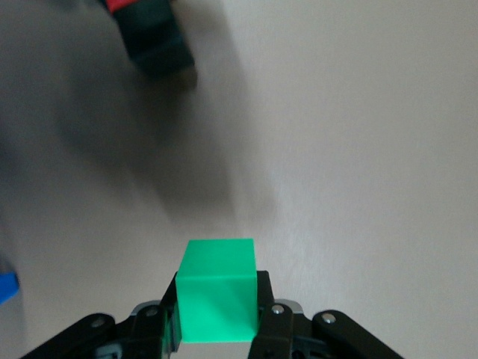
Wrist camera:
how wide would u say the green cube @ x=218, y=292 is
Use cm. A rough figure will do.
I'd put it at 3 centimeters.
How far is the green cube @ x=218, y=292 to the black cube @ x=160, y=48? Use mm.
Estimated: 142 millimeters.
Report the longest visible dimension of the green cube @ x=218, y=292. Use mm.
Looks like 49 millimeters.
